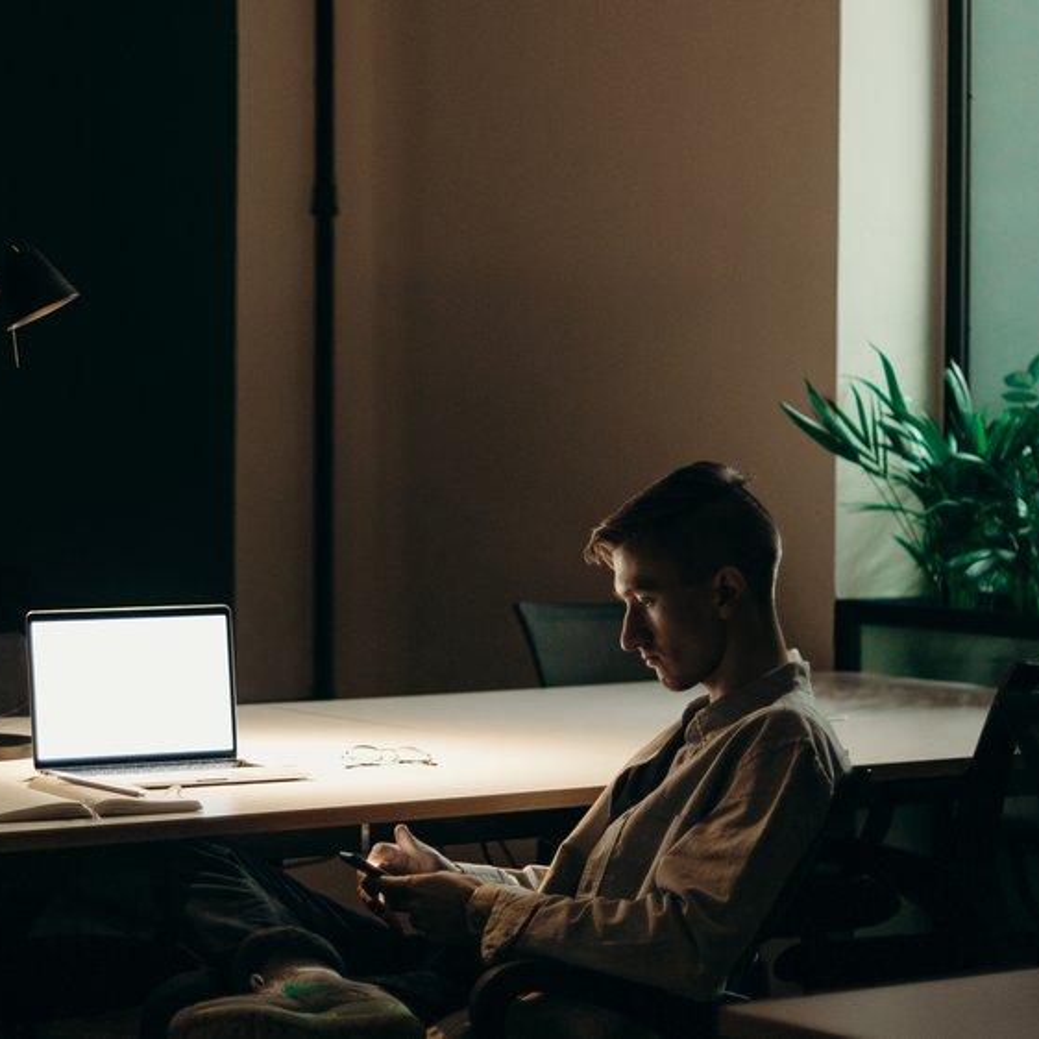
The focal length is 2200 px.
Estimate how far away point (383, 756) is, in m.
3.439
